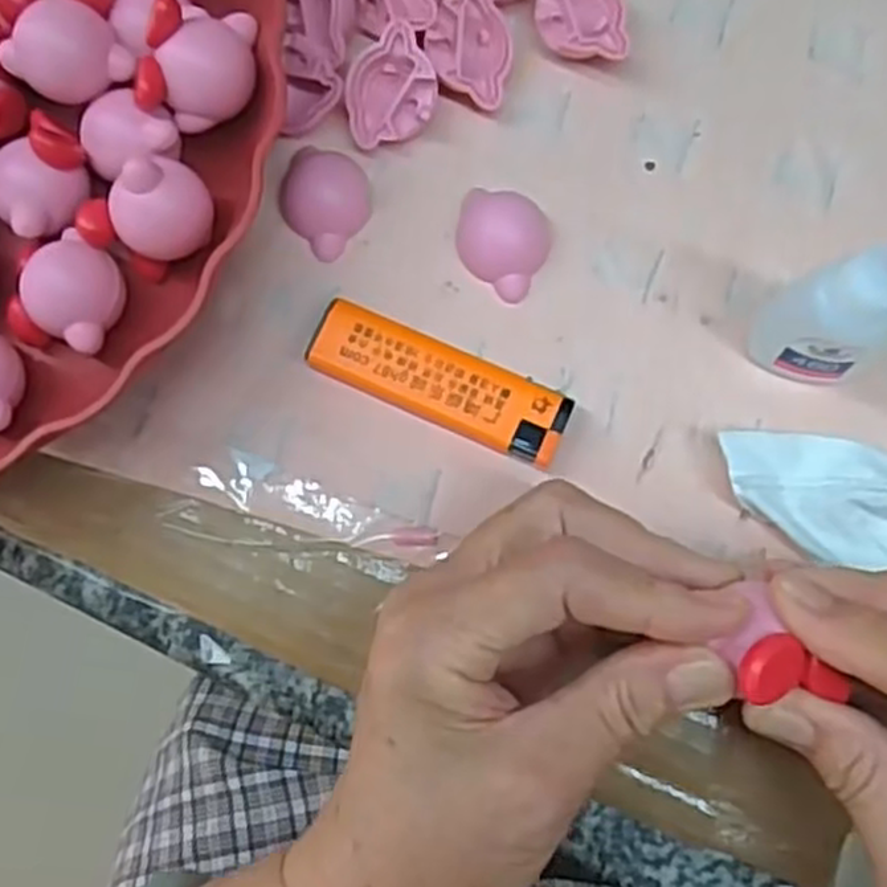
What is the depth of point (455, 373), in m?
0.28
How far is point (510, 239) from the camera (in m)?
0.29
